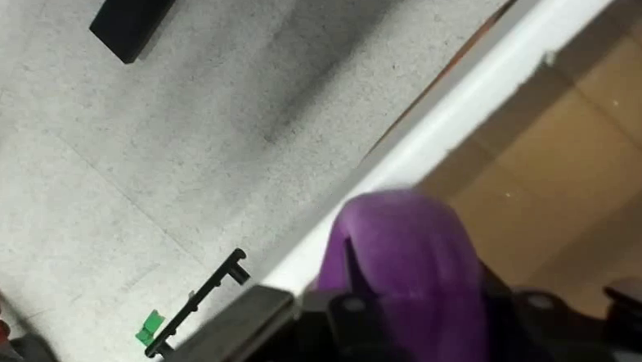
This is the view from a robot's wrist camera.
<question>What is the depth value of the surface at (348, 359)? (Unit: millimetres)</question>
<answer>101mm</answer>
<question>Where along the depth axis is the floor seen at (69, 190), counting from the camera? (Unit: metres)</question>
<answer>0.93m</answer>
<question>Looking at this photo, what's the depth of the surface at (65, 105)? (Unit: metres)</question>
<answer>0.88m</answer>
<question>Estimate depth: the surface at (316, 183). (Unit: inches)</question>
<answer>33in</answer>
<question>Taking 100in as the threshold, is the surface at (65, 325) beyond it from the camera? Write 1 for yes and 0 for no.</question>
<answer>0</answer>
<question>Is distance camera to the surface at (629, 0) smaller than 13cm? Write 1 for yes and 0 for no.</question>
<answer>0</answer>
